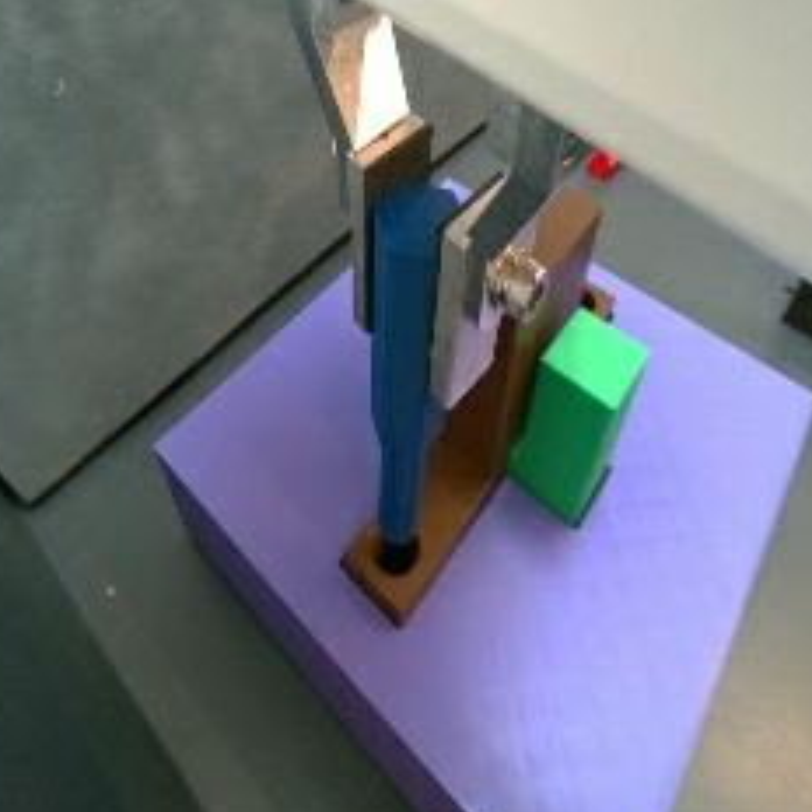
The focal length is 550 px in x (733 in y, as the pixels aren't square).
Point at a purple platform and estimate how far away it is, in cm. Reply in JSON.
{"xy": [547, 705], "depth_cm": 19.5}
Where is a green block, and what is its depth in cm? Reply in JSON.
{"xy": [586, 383], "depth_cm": 19.8}
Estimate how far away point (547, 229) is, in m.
0.201
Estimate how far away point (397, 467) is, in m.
0.169
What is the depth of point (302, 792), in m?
0.231
